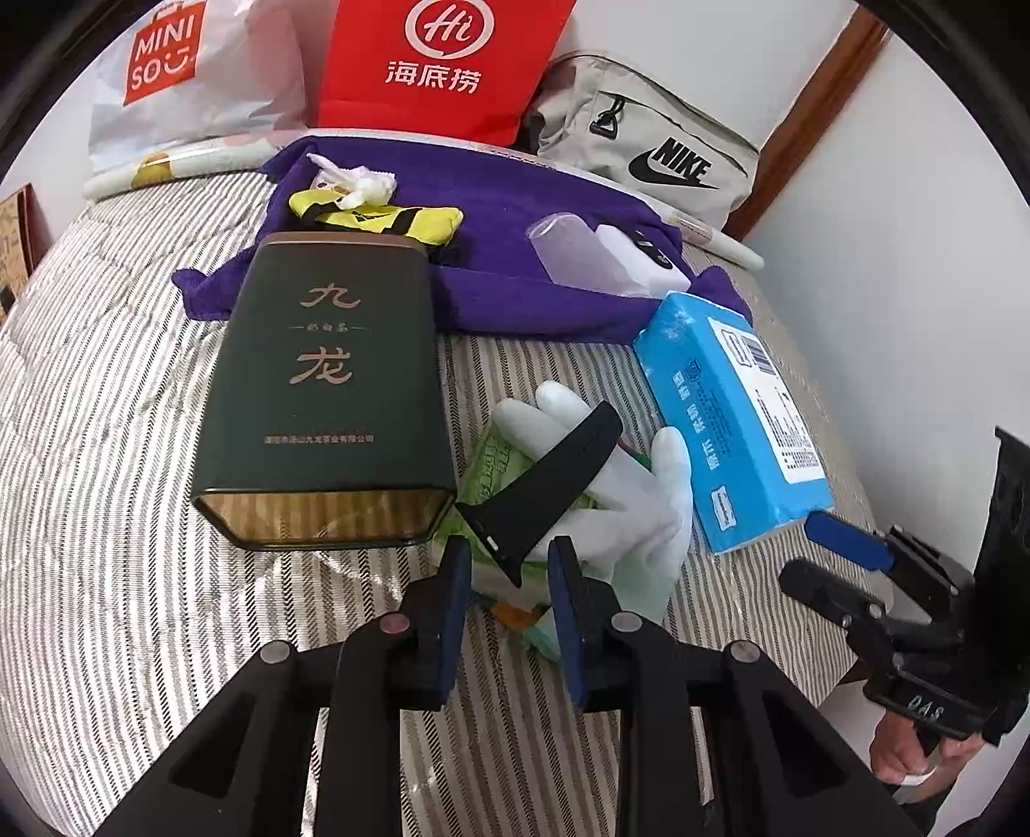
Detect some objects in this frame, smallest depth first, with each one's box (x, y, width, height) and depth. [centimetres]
- white glove: [492, 399, 189, 182], 16.1 cm
- white glove: [525, 381, 168, 278], 17.0 cm
- blue tissue pack: [633, 293, 200, 260], 17.1 cm
- purple towel: [172, 136, 579, 208], 19.3 cm
- white glove: [306, 153, 91, 58], 19.9 cm
- yellow black pouch: [289, 189, 175, 59], 20.1 cm
- beige nike bag: [525, 53, 233, 176], 32.7 cm

